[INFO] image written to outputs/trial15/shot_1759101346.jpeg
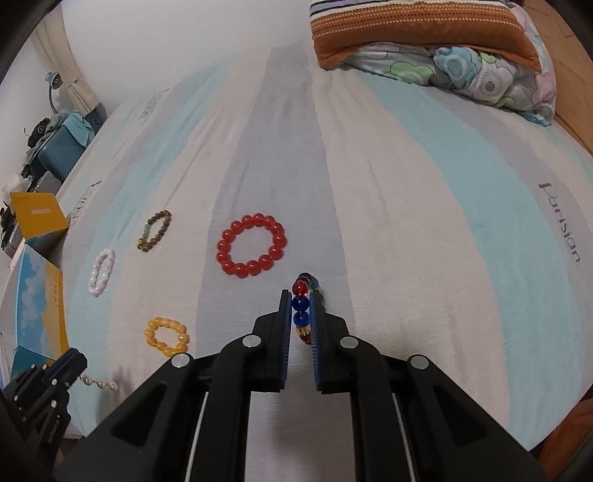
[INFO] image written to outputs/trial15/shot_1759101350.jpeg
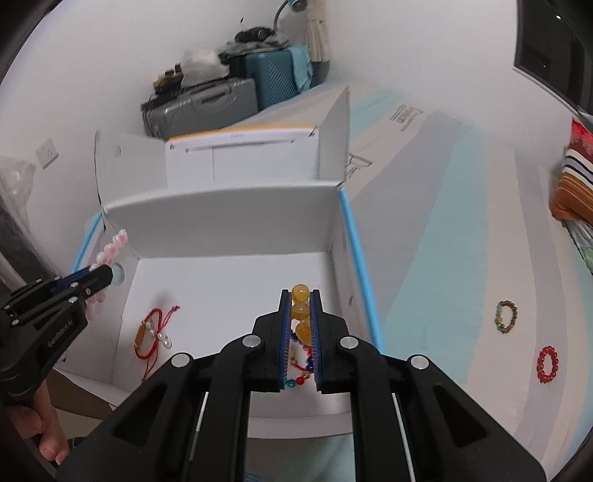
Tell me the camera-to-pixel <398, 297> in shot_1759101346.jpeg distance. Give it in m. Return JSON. {"result_m": 0.180}
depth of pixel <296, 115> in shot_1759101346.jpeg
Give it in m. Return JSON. {"result_m": 0.390}
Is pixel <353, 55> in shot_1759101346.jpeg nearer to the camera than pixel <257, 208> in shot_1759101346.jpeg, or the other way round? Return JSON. {"result": "pixel <257, 208> in shot_1759101346.jpeg"}
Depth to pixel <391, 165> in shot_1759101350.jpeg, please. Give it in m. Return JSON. {"result_m": 0.524}
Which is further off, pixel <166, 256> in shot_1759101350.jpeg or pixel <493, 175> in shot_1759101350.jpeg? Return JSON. {"result": "pixel <493, 175> in shot_1759101350.jpeg"}
